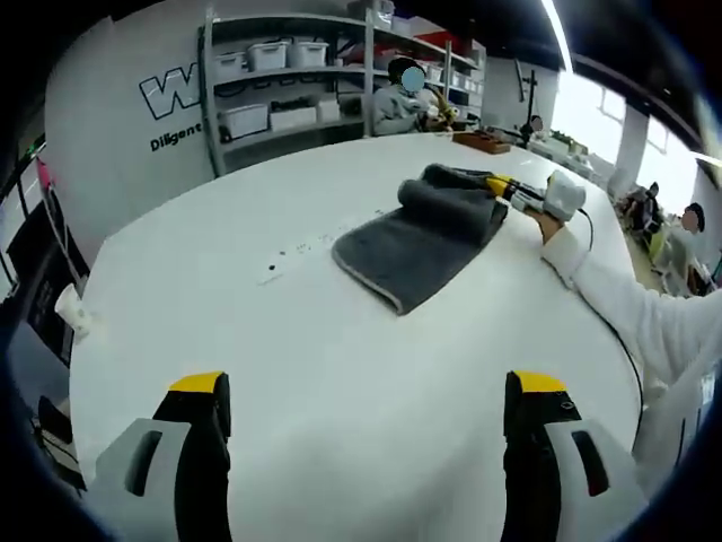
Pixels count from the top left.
**Question:** So how far away from us is point (380, 326) in this picture? Report lengths in m.
**Answer:** 0.262 m

**Question:** So how far away from us is point (272, 169) in this picture? Report lengths in m.
**Answer:** 0.686 m

**Question:** So how far away from us is point (466, 274) in this picture? Report lengths in m.
**Answer:** 0.325 m

**Question:** So how far away from us is point (547, 163) in this picture? Report lengths in m.
**Answer:** 1.128 m

